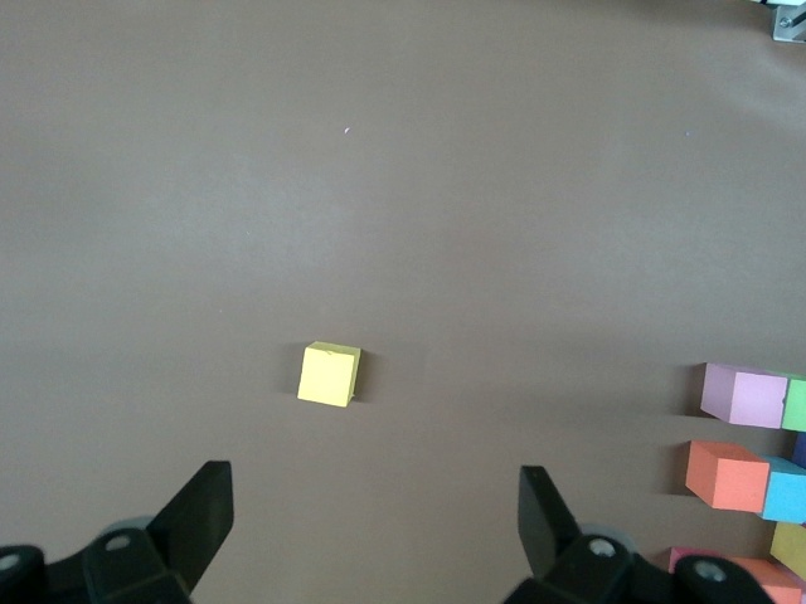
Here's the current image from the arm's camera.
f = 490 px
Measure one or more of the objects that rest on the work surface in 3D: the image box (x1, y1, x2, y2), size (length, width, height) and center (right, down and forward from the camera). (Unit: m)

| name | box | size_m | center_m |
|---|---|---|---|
| purple cube | [701, 364, 787, 429] | [0.065, 0.063, 0.063] | [0.411, 0.110, 0.588] |

